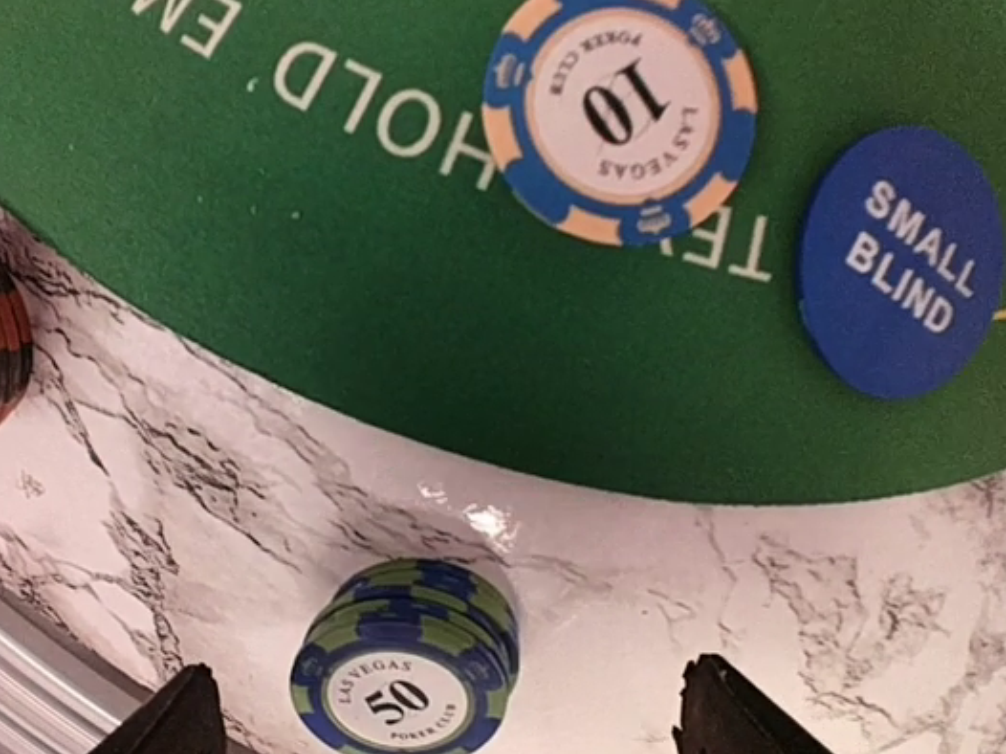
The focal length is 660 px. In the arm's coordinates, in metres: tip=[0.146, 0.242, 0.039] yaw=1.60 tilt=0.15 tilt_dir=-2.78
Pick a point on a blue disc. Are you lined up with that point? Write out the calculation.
Blue disc: at (903, 259)
Where the gripper would land: (457, 658)
Gap right in the picture: about 0.078 m
Gap up in the picture: about 0.067 m
Picture right, in the arm's axes = (cos(yaw), sin(yaw)) = (cos(1.60), sin(1.60)) = (-0.029, 1.000)
Picture up, in the arm's axes = (-sin(yaw), cos(yaw)) = (-1.000, -0.029)
Move = gap right * picture right + gap up * picture up = 0.078 * (-0.029, 1.000) + 0.067 * (-1.000, -0.029) = (-0.069, 0.076) m
New position = tip + move = (0.146, 0.242) + (-0.069, 0.076) = (0.077, 0.318) m
Length of the move = sqrt((-0.069)^2 + 0.076^2) = 0.103 m
Lined up (within 0.02 m)? 0.103 >= 0.02, so no
